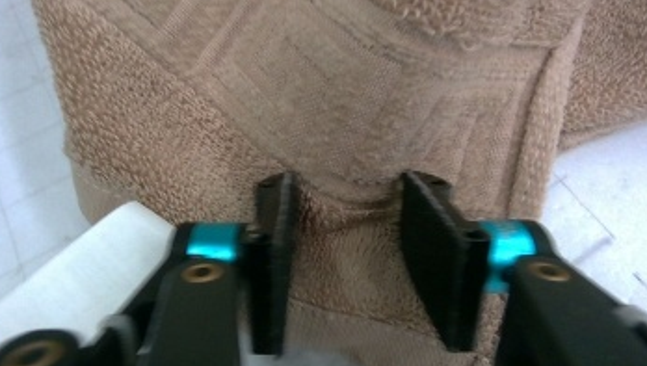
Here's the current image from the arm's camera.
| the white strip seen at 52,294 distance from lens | 3.3 inches |
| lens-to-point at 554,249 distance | 2.9 inches |
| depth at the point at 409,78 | 4.1 inches |
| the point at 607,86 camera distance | 4.5 inches |
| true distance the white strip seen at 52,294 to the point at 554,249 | 4.0 inches |
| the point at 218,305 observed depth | 2.3 inches |
